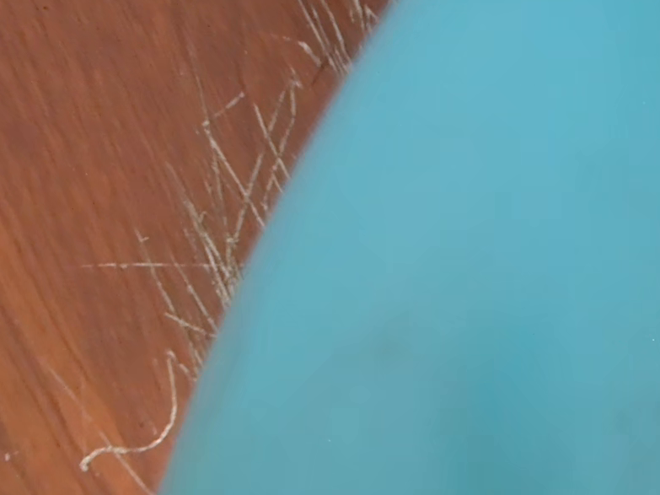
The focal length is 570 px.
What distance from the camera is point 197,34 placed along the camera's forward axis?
140mm

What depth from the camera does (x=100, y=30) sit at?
0.150 metres

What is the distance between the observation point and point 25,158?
0.161 m

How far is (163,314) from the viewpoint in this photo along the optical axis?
14.9 cm

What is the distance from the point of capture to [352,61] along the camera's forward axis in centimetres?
12.5

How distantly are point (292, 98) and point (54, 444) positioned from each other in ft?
0.347

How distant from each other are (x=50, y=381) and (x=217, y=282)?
55mm

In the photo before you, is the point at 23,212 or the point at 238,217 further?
the point at 23,212

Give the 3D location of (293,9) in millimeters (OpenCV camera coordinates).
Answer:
(-7, -49, 130)

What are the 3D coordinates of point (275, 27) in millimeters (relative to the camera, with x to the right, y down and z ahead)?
(-11, -46, 132)

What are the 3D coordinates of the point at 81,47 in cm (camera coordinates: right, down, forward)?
(-5.8, -4.5, 15.2)

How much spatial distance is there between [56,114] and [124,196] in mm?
26

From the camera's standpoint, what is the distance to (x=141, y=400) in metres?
0.153

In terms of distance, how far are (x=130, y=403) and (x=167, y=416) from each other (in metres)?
0.011

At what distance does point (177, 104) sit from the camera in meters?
0.143

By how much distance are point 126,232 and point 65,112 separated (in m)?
0.032

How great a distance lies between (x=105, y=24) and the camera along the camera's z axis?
0.149 meters

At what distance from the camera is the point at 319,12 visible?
12.7cm
